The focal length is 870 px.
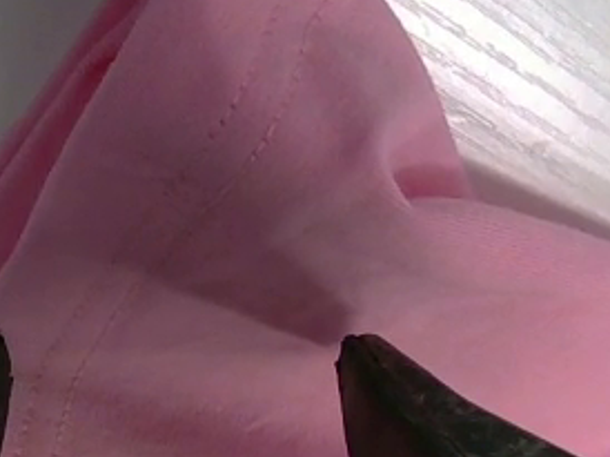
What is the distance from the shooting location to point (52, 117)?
0.130m

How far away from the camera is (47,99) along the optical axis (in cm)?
13.2

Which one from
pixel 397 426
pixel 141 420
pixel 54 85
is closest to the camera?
pixel 397 426

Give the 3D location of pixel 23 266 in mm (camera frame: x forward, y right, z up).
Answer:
(137, -46, -6)

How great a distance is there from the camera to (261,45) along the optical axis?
13.2 cm

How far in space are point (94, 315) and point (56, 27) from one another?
0.047 m

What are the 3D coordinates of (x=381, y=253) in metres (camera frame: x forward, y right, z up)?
(0.151, 0.013, -0.004)

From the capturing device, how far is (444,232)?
0.504 ft

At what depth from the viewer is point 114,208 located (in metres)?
0.136

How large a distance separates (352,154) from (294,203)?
0.012 metres

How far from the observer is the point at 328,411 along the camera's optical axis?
166 mm

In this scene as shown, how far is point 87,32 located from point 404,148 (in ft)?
0.180

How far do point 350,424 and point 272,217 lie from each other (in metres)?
0.036

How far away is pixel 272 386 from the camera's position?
160 millimetres

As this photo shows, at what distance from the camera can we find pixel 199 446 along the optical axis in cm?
16.1

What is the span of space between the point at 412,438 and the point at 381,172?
2.13 inches

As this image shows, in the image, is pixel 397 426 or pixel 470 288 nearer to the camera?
pixel 397 426

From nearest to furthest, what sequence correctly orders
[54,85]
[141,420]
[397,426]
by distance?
[397,426], [54,85], [141,420]

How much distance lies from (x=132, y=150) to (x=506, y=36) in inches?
2.60

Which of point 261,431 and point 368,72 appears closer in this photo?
point 368,72

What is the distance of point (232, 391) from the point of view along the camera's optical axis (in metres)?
0.158

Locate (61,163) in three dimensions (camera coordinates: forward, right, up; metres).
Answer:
(0.131, -0.038, 0.010)

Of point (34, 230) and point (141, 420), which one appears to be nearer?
point (34, 230)
